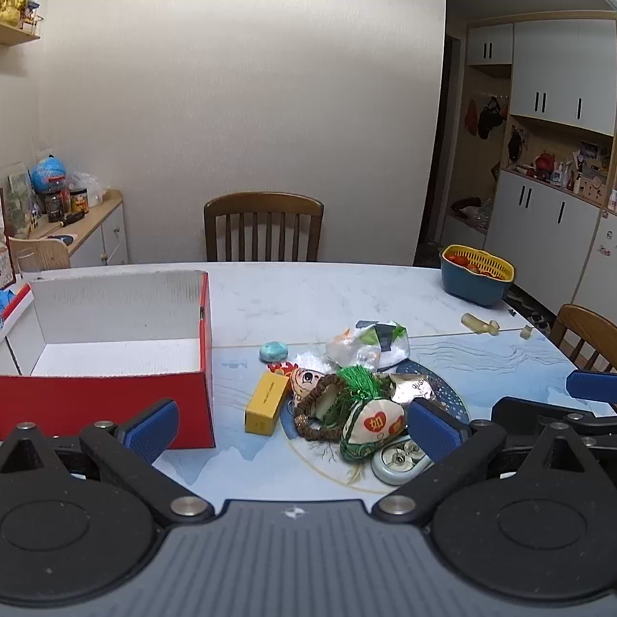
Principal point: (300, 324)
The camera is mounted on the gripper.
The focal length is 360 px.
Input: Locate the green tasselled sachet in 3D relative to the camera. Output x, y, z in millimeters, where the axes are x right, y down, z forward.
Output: 74, 104, 327
